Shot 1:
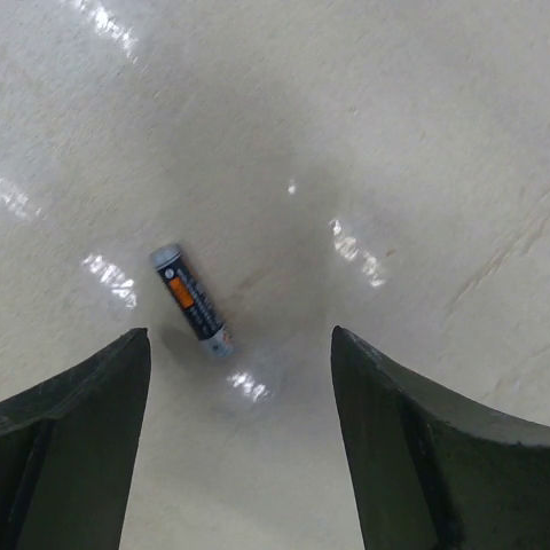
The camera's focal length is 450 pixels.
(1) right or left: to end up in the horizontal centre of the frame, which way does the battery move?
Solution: right
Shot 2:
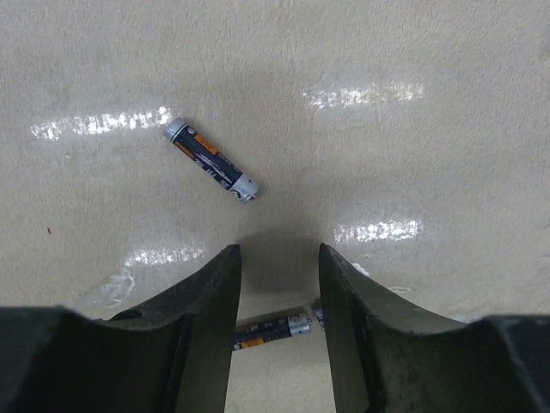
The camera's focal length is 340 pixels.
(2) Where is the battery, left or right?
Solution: left
